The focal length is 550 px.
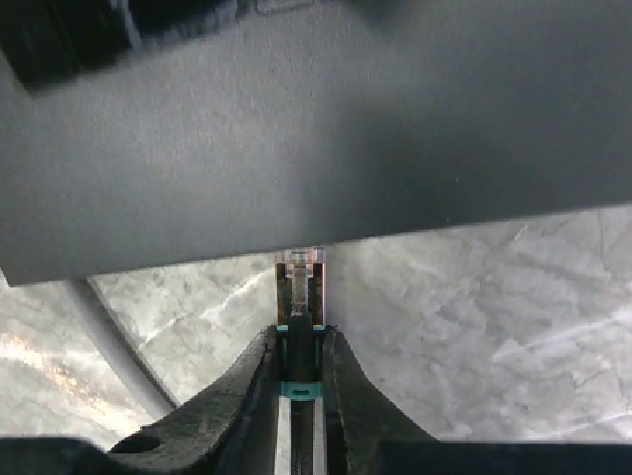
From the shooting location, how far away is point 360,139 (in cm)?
10.5

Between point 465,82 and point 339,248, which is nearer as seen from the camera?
point 465,82

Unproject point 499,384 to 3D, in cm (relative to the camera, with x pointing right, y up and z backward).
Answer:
(4.9, -3.9, -14.5)

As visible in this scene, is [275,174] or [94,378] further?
[94,378]

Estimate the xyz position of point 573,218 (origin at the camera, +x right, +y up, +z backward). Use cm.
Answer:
(5.9, 0.4, -12.7)

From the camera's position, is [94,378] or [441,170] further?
[94,378]

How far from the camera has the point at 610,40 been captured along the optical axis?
0.306 feet

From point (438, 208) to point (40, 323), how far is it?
125 millimetres

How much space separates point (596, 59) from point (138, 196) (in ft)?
0.297

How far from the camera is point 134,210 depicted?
0.119m

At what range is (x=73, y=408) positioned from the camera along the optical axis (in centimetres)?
17.5

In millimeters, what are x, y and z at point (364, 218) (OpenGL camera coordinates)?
(10, 4, -111)

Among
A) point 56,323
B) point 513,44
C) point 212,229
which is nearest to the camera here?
point 513,44

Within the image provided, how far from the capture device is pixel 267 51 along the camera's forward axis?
0.103 meters

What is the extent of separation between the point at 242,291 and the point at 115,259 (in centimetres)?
3.6

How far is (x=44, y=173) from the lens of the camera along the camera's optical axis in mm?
120

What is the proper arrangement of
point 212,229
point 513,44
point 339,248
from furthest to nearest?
point 339,248, point 212,229, point 513,44

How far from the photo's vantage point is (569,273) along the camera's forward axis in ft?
0.431

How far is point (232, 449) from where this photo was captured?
0.238ft

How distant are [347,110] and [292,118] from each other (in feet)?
0.034

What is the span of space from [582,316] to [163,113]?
0.354ft

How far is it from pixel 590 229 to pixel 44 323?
0.152 metres

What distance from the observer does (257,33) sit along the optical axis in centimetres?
10.2
